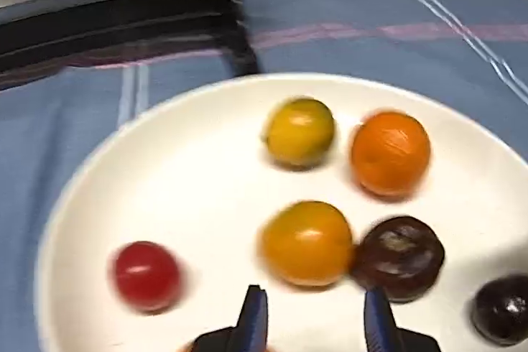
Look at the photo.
Setting something down next to the yellow-green citrus but not between the yellow-green citrus and the red tomato at pixel (x=146, y=276), which side of the yellow-green citrus should it go, left or right?
A) right
B) left
Answer: A
If the two vertical halves of the frame changed places, would the part of the white plate at pixel (x=78, y=231) be found to the right of the centre line?
A) no
B) yes
Answer: B
For someone standing behind the camera and facing the same way, is the red tomato at pixel (x=146, y=276) to their left or right of the orange-yellow fruit at pixel (x=306, y=242)?
A) right
B) left
Answer: B
Suppose a haze effect is added that grows stronger toward the top of the picture; which of the red tomato at pixel (x=146, y=276) or the yellow-green citrus looks hazier?
A) the red tomato
B) the yellow-green citrus
Answer: B
Does a leftward nudge carry the white plate at pixel (x=78, y=231) away from the centre or toward the centre of the image?
A) away from the centre
B) toward the centre
Answer: A
